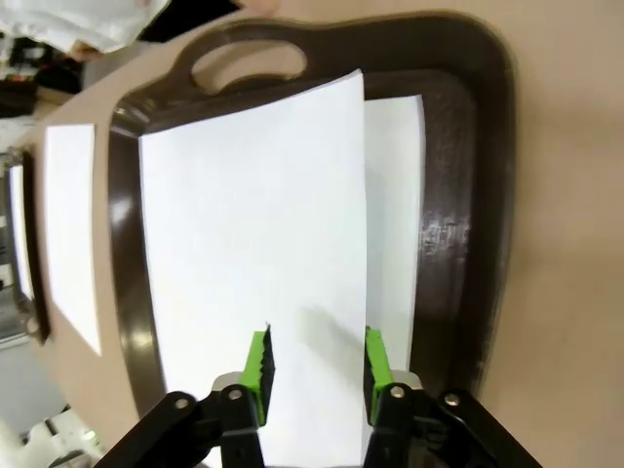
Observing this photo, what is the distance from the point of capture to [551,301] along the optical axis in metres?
0.128

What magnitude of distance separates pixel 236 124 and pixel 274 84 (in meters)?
0.036

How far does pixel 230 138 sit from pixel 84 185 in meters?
0.265

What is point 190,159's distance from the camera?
0.741ft

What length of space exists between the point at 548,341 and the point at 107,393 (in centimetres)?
52.6

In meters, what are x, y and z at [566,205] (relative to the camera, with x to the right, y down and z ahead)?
(0.106, -0.016, 0.119)

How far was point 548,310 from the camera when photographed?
0.129 metres

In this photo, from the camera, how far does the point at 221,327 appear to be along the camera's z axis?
0.232 metres

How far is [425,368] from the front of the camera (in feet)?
0.512

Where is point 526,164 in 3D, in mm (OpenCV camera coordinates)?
(89, -33, 126)

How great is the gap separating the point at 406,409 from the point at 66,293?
53.7 cm

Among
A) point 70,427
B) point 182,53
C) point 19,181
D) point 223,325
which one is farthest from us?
point 70,427

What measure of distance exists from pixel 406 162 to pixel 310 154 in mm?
50

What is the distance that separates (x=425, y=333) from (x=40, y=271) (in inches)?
26.98

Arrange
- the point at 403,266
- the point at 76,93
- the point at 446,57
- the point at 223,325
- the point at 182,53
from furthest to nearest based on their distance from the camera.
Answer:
the point at 76,93 → the point at 223,325 → the point at 182,53 → the point at 403,266 → the point at 446,57

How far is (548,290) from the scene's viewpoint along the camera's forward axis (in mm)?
128

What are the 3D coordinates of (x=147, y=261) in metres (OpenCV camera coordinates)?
(-0.138, 0.015, 0.273)

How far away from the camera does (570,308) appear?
122mm

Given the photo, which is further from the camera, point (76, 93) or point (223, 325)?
point (76, 93)

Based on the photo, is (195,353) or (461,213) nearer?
(461,213)

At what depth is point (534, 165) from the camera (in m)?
0.124

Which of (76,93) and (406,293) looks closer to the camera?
(406,293)

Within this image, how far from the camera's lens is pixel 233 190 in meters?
0.207
